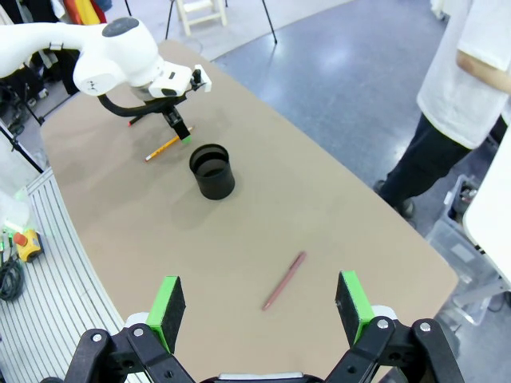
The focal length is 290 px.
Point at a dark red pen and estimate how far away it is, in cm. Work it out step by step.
Pixel: (285, 281)
Edge pixels: (263, 310), (304, 251)
Size in pixels = √((304 - 263)² + (310 - 251)²) = 72 px
Actual size ≈ 14.2 cm
Depth = focal length · actual size / size in pixels = 290 · 14.2 / 72 = 57.2 cm
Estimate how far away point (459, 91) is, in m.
0.688
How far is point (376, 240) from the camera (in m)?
0.573
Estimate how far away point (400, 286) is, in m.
0.525
